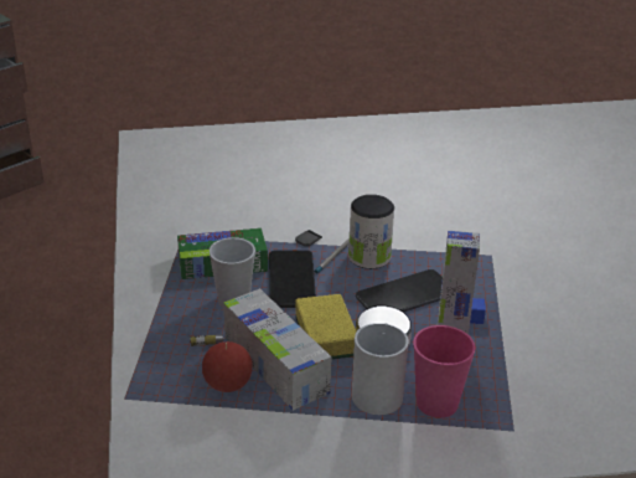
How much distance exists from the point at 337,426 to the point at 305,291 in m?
0.303

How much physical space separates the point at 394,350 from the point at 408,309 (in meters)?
0.189

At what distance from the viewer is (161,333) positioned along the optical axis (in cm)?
148.3

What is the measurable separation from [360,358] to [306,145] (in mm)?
789

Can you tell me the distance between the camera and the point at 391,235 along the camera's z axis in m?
1.621

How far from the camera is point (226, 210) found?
178.8 centimetres

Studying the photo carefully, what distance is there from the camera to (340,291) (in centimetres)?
158.6

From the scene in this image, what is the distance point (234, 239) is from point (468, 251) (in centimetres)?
38.6

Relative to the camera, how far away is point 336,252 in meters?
1.666

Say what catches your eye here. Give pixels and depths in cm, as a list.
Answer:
- cup [232, 273]: 148.3 cm
- box [278, 349]: 135.1 cm
- sponge [327, 324]: 145.4 cm

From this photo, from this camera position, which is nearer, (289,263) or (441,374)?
(441,374)

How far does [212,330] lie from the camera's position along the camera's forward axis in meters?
1.492

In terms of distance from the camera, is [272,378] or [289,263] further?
[289,263]

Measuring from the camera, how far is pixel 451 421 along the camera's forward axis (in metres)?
1.341

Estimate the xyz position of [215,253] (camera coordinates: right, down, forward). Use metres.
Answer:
(-0.165, 0.024, 1.519)

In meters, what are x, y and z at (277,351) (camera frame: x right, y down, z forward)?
(-0.058, 0.159, 1.347)

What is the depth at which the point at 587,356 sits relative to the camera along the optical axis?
1.464 meters

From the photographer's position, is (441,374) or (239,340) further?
(239,340)
